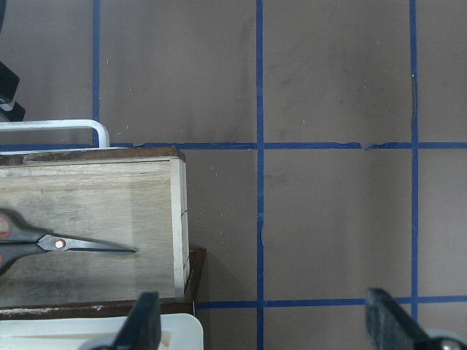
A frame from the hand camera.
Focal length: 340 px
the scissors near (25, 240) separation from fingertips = 0.31 meters
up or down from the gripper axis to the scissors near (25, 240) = down
